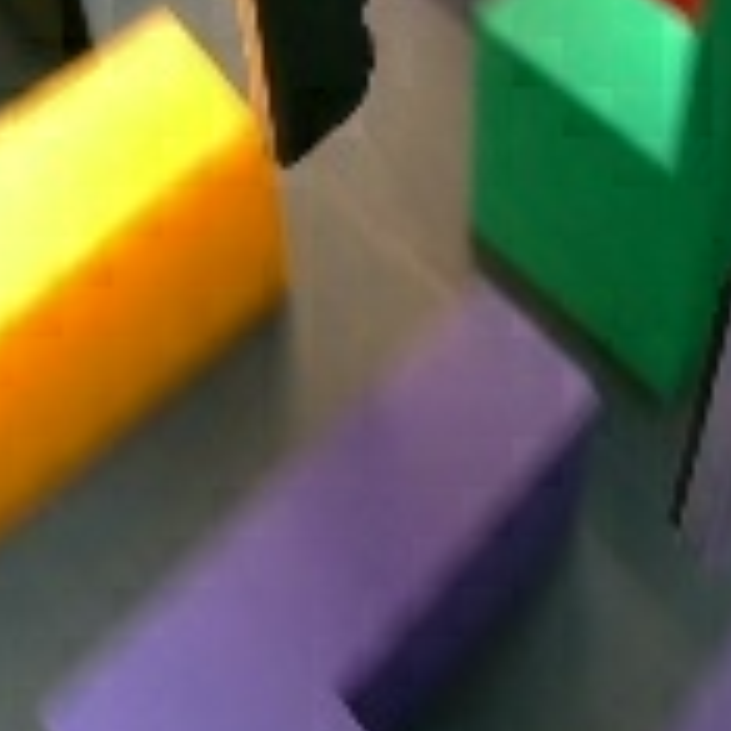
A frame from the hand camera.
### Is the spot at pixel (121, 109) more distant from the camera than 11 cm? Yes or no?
Yes

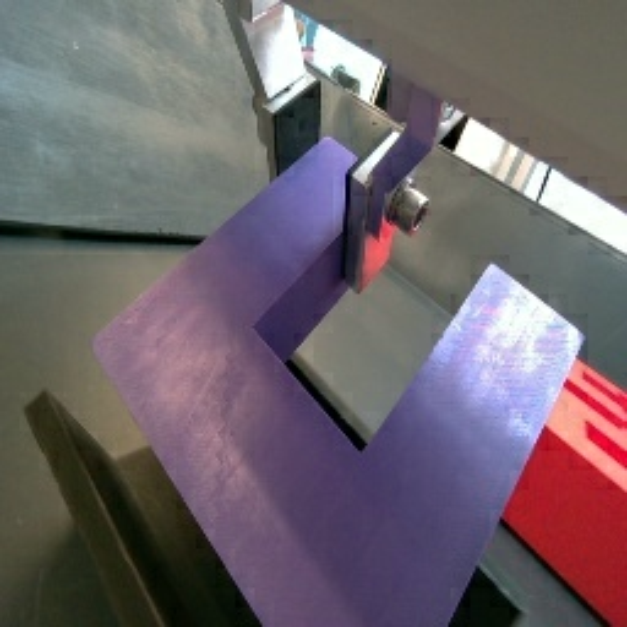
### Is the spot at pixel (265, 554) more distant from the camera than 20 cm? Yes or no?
No

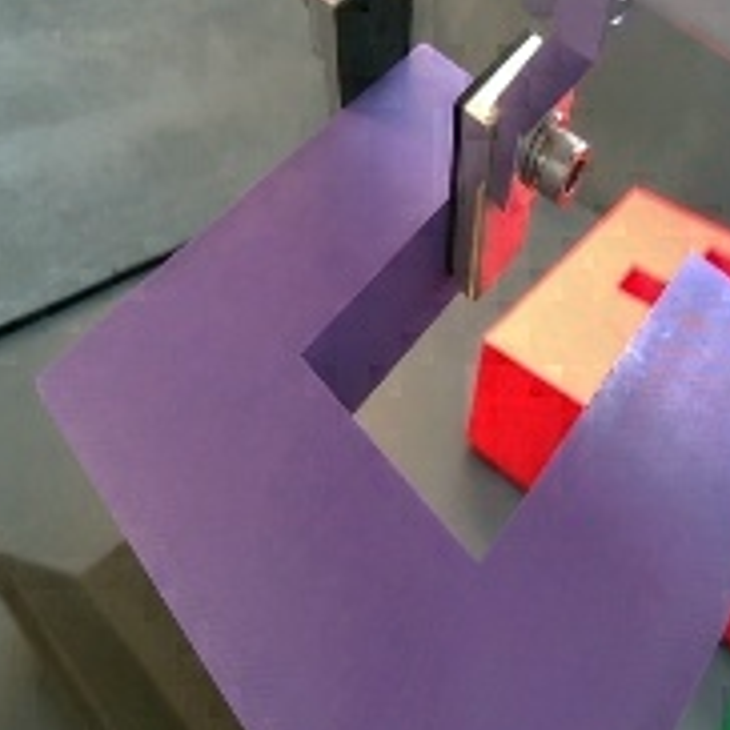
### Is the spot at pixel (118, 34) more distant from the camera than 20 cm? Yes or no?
Yes

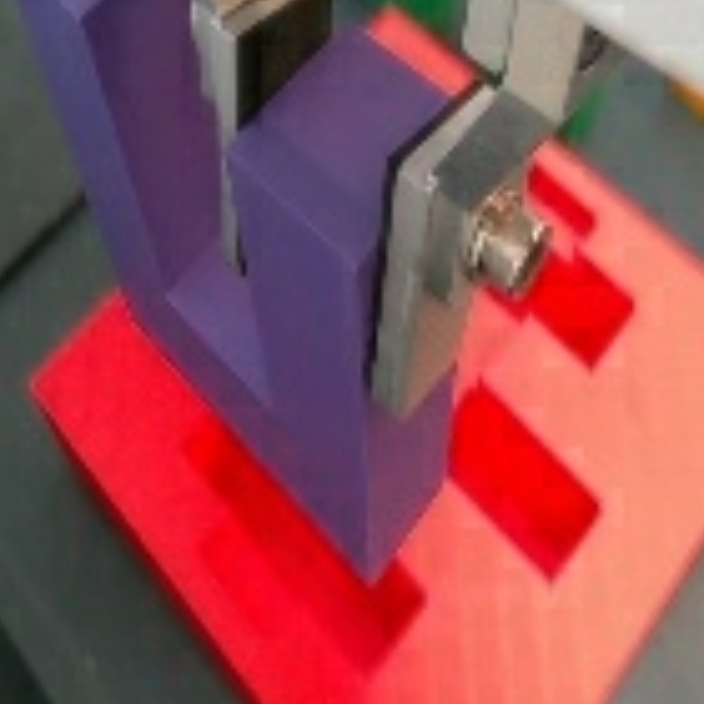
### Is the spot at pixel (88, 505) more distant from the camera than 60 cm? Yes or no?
No

